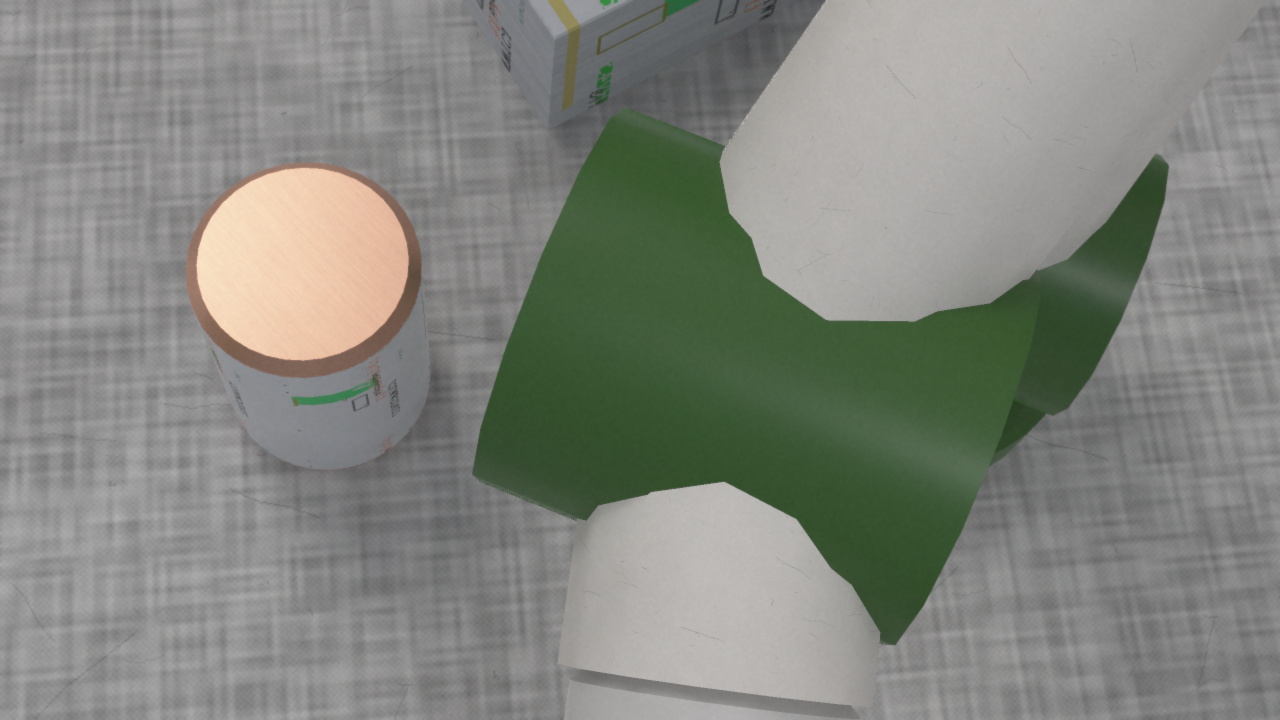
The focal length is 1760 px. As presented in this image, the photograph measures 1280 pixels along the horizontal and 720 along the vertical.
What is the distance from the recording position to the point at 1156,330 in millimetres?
693

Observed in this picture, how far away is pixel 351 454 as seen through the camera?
2.058 feet

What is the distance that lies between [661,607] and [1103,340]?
23.5 cm

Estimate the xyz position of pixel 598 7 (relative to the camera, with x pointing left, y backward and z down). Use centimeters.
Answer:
(1.5, -63.9, -12.8)

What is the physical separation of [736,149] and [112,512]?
34.7cm

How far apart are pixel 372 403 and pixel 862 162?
0.910ft

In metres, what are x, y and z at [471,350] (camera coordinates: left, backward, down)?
(0.064, -0.665, -0.004)

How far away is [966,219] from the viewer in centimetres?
35.2

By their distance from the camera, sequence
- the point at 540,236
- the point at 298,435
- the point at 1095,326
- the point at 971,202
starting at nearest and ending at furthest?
the point at 971,202, the point at 1095,326, the point at 298,435, the point at 540,236

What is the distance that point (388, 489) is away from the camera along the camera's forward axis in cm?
64.4

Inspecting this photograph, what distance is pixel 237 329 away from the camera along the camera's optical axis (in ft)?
1.786

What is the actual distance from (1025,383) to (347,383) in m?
0.217

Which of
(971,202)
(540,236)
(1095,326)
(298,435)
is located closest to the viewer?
(971,202)

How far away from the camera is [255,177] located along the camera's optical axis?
0.564 meters

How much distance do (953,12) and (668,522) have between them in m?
0.118

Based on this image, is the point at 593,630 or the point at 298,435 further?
the point at 298,435

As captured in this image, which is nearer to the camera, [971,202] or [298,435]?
[971,202]

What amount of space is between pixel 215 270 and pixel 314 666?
0.154m

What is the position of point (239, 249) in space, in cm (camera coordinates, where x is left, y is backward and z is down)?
(12.6, -55.3, -3.5)

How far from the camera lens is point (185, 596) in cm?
62.4

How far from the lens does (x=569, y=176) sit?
69.4 centimetres

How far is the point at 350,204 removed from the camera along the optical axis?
1.844 ft

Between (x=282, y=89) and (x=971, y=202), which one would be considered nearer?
(x=971, y=202)
